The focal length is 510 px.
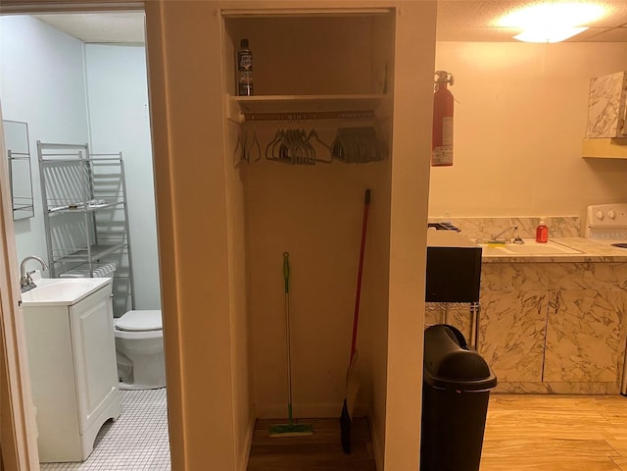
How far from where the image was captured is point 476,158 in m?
3.49

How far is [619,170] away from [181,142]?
3.11 meters

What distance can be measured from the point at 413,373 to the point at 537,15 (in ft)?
6.67

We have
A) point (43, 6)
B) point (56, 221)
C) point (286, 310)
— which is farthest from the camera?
point (56, 221)

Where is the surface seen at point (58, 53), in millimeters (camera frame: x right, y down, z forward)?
(-1740, -1239, 3449)

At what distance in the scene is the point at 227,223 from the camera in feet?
6.40

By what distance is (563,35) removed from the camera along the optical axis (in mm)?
3047

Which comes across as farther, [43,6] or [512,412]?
[512,412]

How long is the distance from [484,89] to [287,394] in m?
2.35

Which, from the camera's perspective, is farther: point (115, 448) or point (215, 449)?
point (115, 448)

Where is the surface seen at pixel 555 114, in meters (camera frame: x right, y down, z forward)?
(1.66, -0.83, 3.45)

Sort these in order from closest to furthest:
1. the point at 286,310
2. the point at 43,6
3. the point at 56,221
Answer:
the point at 43,6 < the point at 286,310 < the point at 56,221

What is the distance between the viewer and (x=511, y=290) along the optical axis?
3.11 m

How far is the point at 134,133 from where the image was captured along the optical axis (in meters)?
3.86

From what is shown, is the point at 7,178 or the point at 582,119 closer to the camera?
the point at 7,178

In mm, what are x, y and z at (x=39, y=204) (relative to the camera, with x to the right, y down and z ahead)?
(-1719, -194, 3176)

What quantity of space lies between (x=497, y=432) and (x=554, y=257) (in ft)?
3.50

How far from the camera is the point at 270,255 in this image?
2.73 m

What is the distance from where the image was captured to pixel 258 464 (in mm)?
2471

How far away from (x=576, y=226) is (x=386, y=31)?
233cm

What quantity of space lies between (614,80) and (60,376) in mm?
3637

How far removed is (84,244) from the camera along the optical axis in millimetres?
3762

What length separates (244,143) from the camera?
8.04ft
